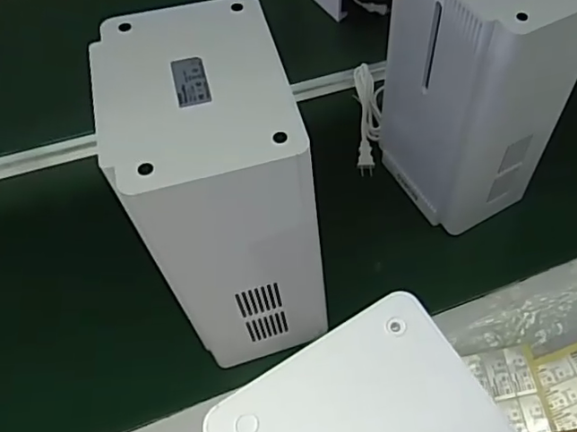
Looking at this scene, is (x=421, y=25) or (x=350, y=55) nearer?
(x=421, y=25)

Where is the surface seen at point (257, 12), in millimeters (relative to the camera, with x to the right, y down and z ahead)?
(-26, -178, 500)

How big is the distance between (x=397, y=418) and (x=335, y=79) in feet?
2.296

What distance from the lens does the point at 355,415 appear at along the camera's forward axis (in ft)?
0.991

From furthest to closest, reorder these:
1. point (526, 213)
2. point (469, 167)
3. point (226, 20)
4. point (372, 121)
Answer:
point (526, 213)
point (372, 121)
point (469, 167)
point (226, 20)

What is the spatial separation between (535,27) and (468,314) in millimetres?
356

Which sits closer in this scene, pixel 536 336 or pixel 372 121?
pixel 536 336

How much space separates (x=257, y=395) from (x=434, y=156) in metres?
0.450

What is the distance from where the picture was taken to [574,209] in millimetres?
1262

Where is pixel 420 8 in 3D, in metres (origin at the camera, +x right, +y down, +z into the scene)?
(0.136, -0.215, 0.569)

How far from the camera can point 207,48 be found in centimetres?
47.9

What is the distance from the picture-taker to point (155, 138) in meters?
0.429

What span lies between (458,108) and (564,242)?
871 millimetres

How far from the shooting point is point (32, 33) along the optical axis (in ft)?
3.707

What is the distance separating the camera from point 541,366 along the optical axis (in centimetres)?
65.0

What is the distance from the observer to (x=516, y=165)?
679 mm

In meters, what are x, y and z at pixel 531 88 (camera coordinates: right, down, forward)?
(0.251, -0.132, 0.556)

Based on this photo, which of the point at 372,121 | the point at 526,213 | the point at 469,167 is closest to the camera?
the point at 469,167

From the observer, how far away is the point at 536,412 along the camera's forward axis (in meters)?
0.614

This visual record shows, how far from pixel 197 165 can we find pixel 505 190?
1.513 feet

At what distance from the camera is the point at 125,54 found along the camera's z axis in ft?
1.577

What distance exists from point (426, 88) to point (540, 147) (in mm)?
181

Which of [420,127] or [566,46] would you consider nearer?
[566,46]
